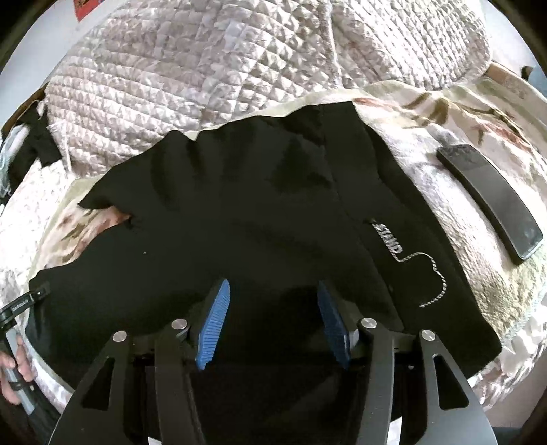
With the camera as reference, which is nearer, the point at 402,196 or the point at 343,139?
the point at 402,196

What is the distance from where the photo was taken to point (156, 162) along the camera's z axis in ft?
1.01

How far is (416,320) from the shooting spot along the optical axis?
0.09 meters

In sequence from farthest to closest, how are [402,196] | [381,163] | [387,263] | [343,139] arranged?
[343,139] → [381,163] → [402,196] → [387,263]

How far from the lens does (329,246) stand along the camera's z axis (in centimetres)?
13.8

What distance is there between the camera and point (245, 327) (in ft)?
0.39

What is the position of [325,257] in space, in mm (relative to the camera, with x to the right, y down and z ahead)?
(36, 19, 135)

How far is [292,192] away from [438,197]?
134 millimetres

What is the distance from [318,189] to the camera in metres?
0.18

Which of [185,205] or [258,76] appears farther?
[258,76]

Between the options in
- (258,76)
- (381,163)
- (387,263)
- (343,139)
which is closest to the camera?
(387,263)

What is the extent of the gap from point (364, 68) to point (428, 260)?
18.78 inches

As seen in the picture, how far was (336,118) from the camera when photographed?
0.777 feet

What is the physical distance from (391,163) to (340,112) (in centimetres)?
11.4

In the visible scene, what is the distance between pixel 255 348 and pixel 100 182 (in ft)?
1.62

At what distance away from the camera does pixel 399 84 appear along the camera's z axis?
300 millimetres

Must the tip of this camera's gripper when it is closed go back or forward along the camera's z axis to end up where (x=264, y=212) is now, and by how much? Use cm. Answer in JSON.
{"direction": "forward", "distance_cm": 4.6}

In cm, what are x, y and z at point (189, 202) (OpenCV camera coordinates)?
(-9.0, -3.0, 21.6)

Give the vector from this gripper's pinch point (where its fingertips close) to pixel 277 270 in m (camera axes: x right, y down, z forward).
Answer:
(0.002, -0.009, 0.008)

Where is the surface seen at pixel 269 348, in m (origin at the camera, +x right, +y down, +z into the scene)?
(-0.002, 0.068, 0.108)

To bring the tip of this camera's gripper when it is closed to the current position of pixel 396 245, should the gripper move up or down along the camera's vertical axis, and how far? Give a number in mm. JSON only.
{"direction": "up", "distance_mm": 26}

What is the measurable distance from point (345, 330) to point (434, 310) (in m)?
0.06

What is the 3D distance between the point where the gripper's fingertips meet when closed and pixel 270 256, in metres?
0.02

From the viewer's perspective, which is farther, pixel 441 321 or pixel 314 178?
pixel 314 178

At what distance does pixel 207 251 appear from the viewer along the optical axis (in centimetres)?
16.3

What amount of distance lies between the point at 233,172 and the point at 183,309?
15.6cm

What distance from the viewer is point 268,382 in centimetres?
9.5
